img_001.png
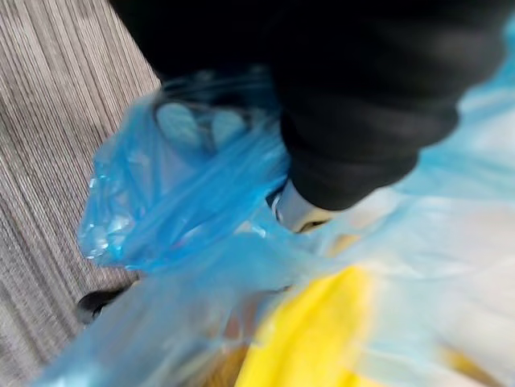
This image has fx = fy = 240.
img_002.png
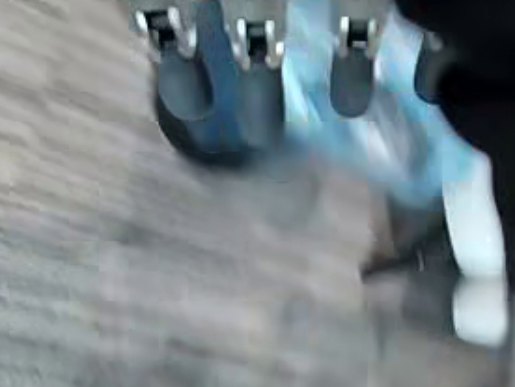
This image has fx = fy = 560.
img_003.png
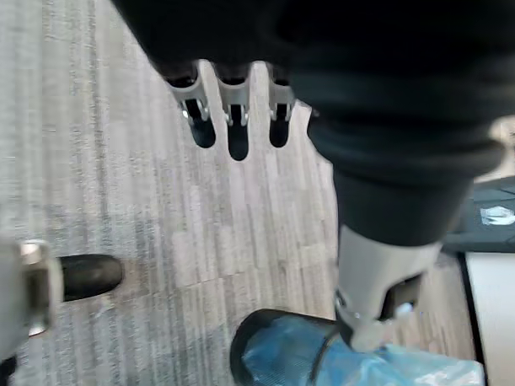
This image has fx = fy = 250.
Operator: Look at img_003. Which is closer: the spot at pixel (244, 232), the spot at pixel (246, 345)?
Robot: The spot at pixel (246, 345)
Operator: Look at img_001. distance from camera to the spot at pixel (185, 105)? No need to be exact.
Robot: Roughly 0.11 m
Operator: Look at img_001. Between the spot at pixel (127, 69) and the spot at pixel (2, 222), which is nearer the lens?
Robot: The spot at pixel (2, 222)
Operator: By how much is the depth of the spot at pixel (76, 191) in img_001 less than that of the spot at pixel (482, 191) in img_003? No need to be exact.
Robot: 0.63 m
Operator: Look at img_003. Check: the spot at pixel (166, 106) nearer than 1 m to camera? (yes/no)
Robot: Yes
